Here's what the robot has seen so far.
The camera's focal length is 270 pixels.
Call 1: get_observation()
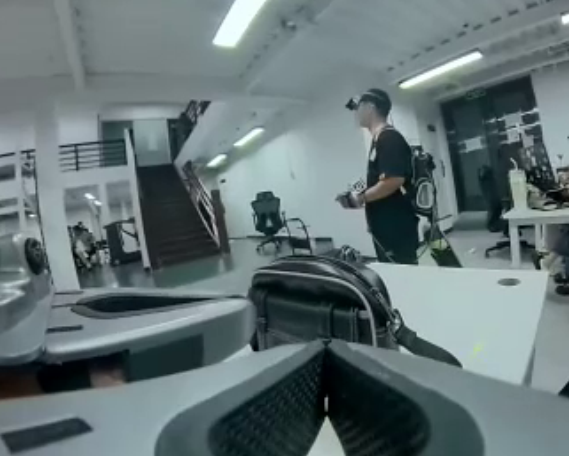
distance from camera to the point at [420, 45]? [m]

2.74 m

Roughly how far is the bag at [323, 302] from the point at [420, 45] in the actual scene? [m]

3.85 m

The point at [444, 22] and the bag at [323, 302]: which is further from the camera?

the point at [444, 22]

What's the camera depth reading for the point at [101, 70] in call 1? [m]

2.48 m

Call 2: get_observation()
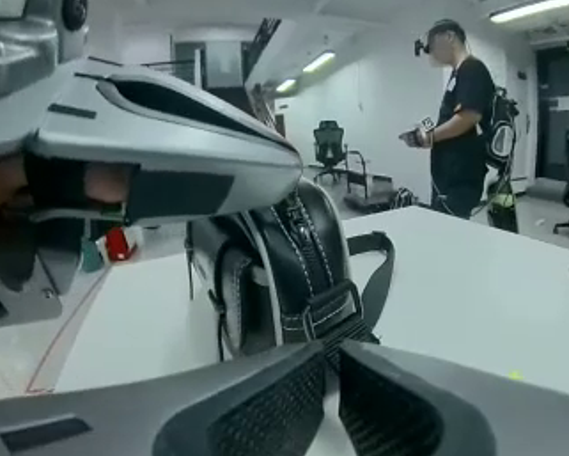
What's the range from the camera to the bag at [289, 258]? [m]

0.14 m

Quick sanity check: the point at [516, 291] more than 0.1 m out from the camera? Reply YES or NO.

YES

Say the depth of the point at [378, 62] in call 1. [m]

3.25 m

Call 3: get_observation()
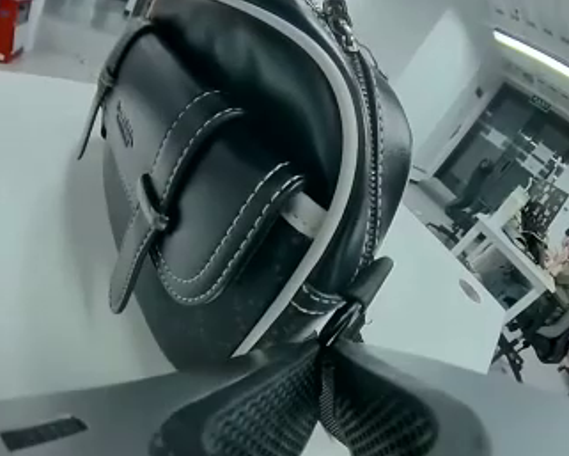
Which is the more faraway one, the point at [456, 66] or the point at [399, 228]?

the point at [456, 66]

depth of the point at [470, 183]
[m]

2.61 m

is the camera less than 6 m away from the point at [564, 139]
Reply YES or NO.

YES

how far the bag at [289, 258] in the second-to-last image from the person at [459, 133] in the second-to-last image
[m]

1.30 m

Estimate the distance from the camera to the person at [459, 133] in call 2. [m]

1.05 m

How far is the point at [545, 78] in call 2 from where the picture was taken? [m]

2.74 m

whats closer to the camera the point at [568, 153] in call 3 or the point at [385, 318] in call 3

the point at [385, 318] in call 3

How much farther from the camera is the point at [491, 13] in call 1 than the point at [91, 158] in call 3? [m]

1.64 m

